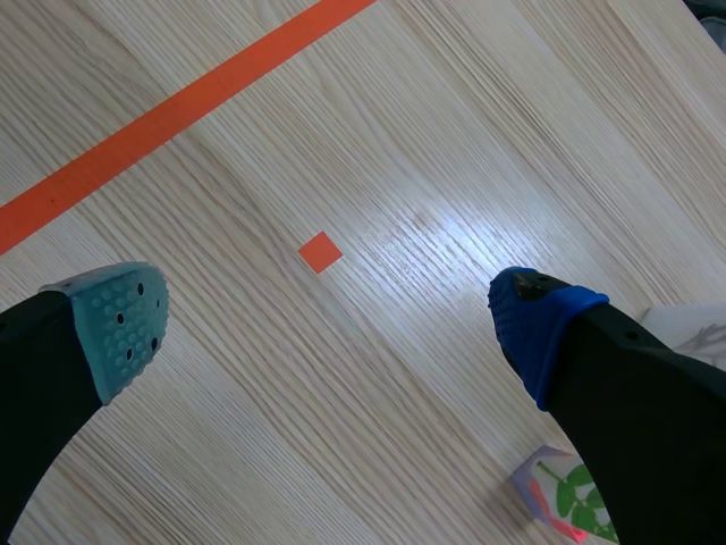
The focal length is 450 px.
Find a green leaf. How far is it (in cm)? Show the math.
Location: (565, 491)
Edges: (566, 481), (566, 516)
Apparent size = 516 - 481 = 35 px
Real size: about 1.8 cm
Distance from the camera = focal length * real size / apparent size = 450 * 1.8 / 35 = 23.1 cm
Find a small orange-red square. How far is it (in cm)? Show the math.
Location: (319, 252)
Edges: (307, 262), (333, 242)
Apparent size = sqrt((333 - 307)^2 + (262 - 242)^2) = 33 px
Real size: about 2.0 cm
Distance from the camera = focal length * real size / apparent size = 450 * 2.0 / 33 = 27.3 cm
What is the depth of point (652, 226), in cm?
33.9
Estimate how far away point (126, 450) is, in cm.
22.8
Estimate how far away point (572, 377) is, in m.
0.09
